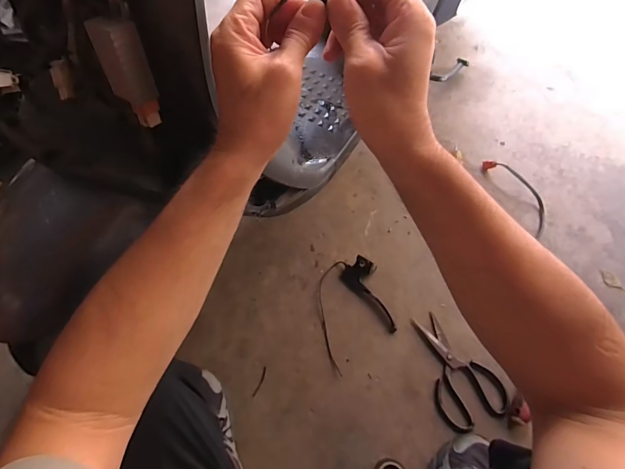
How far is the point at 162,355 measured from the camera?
0.294m

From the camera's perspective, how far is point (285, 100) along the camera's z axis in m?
0.248

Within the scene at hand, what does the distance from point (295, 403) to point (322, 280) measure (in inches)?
10.36

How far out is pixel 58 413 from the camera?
0.842ft

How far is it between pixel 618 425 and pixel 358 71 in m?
0.285

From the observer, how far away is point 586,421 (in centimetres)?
27.6

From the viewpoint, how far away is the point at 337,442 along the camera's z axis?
30.06 inches

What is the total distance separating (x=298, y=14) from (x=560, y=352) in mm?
297

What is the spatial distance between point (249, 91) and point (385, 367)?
28.28 inches

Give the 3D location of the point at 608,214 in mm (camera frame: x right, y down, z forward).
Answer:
(734, -57, 981)

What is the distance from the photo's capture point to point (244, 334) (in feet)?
2.792

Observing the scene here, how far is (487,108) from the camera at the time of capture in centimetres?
112.4

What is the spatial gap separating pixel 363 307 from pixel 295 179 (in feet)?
1.326

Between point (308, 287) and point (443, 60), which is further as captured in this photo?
point (443, 60)

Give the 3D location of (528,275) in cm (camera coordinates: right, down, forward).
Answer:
(14.7, 2.7, 27.0)

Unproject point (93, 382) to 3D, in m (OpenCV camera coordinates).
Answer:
(-0.159, 0.105, 0.266)

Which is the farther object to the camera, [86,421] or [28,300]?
[28,300]

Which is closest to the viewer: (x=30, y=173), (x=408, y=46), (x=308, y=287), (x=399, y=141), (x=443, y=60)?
(x=408, y=46)

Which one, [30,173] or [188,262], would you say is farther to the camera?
[30,173]

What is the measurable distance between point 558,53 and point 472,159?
20.47 inches

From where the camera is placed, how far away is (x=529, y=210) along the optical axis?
98.0 cm

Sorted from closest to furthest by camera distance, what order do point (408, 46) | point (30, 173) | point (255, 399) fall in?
point (408, 46) → point (30, 173) → point (255, 399)

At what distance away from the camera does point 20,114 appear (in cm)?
40.1
